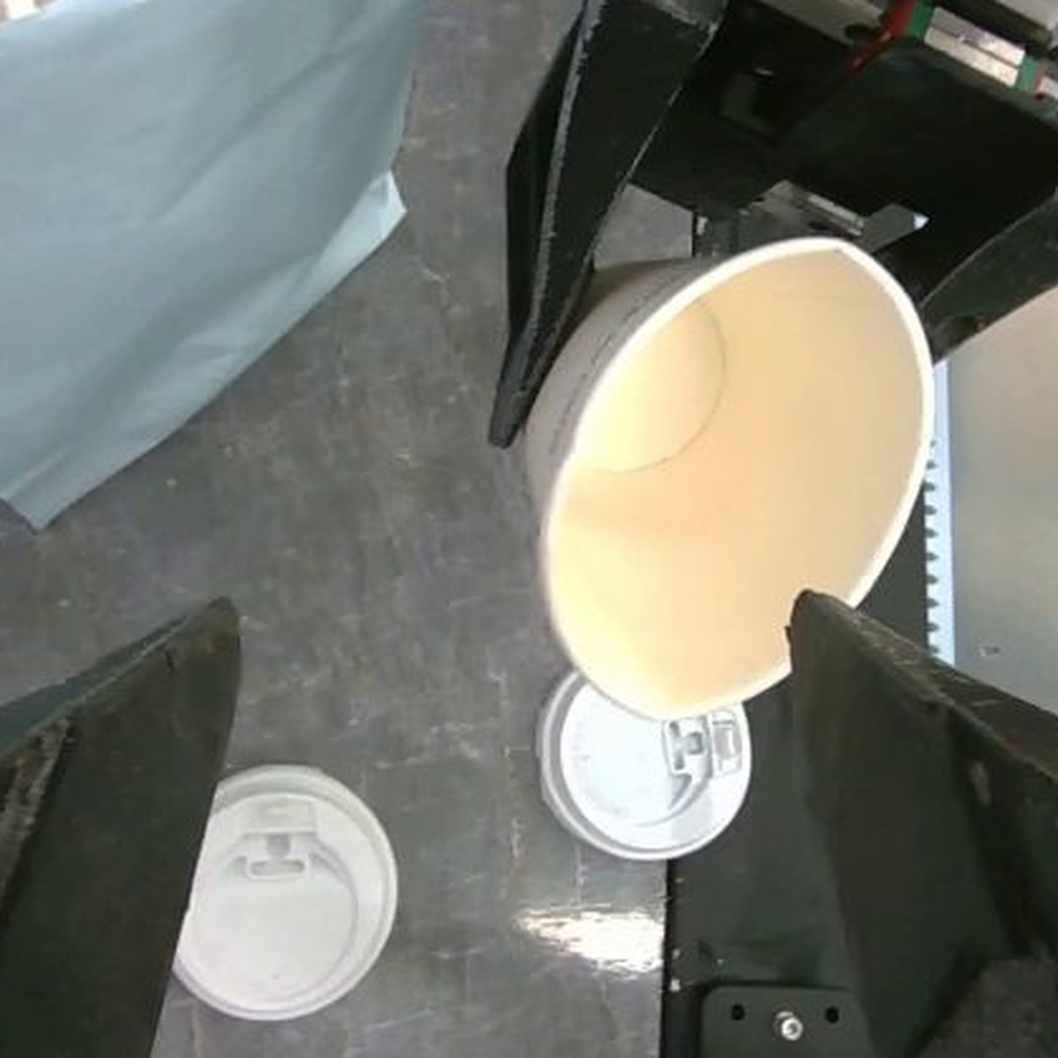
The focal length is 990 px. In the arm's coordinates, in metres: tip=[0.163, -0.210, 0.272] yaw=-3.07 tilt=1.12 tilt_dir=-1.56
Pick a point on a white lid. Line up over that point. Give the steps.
White lid: pixel (294, 892)
Spot straight below the gripper: (439, 692)
Gap right in the image ≈ -0.054 m
Gap up in the image ≈ -0.074 m
Image right, in the arm's axes = (cos(yaw), sin(yaw)) = (cos(-3.07), sin(-3.07)) = (-0.997, -0.072)
Image up, in the arm's axes = (-sin(yaw), cos(yaw)) = (0.072, -0.997)
Move = gap right · image right + gap up · image up = -0.054 · (-0.997, -0.072) + (-0.074) · (0.072, -0.997) = (0.049, 0.078) m
Target = tip + move = (0.163, -0.210) + (0.049, 0.078) = (0.212, -0.132) m
Length of the move = √(0.049² + 0.078²) = 0.092 m
Lined up already (within 0.02 m)? 0.092 ≥ 0.02, so no
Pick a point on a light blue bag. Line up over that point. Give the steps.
Light blue bag: pixel (41, 228)
Spot straight below the gripper: (439, 692)
Gap right in the image ≈ -0.098 m
Gap up in the image ≈ 0.091 m
Image right, in the arm's axes = (cos(yaw), sin(yaw)) = (cos(-3.07), sin(-3.07)) = (-0.997, -0.072)
Image up, in the arm's axes = (-sin(yaw), cos(yaw)) = (0.072, -0.997)
Move = gap right · image right + gap up · image up = -0.098 · (-0.997, -0.072) + 0.091 · (0.072, -0.997) = (0.104, -0.084) m
Target = tip + move = (0.163, -0.210) + (0.104, -0.084) = (0.267, -0.294) m
Length of the move = √(0.104² + (-0.084)²) = 0.134 m
Lined up already (within 0.02 m)? 0.134 ≥ 0.02, so no
